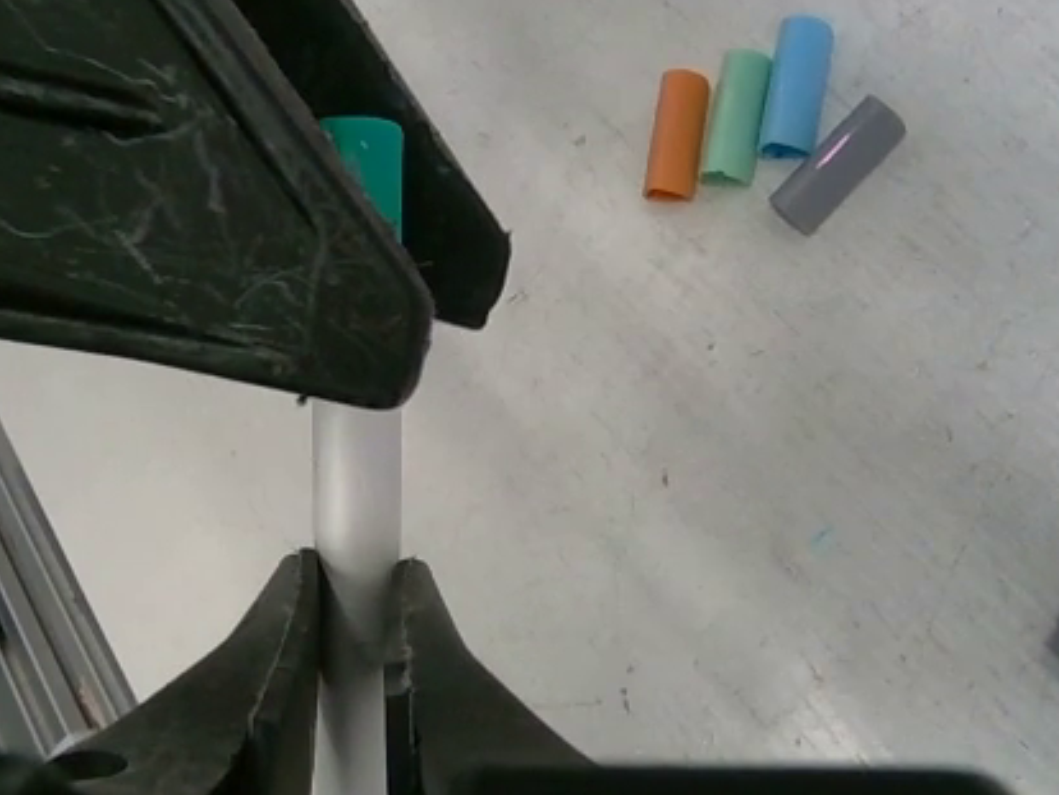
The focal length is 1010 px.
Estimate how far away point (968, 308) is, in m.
0.213
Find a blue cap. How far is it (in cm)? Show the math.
Pixel: (791, 126)
Endpoints: (785, 156), (810, 17)
Size in the image = sqrt((810 - 785)**2 + (156 - 17)**2) = 141 px
True size ~ 3.3 cm
Depth = focal length * true size / size in the image = 1010 * 3.3 / 141 = 23.6 cm
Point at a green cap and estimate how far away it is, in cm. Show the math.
Pixel: (745, 75)
Endpoints: (725, 183), (747, 49)
Size in the image = sqrt((747 - 725)**2 + (183 - 49)**2) = 136 px
True size ~ 3.2 cm
Depth = focal length * true size / size in the image = 1010 * 3.2 / 136 = 23.8 cm
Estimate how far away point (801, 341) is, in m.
0.233
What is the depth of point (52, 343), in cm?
10.5
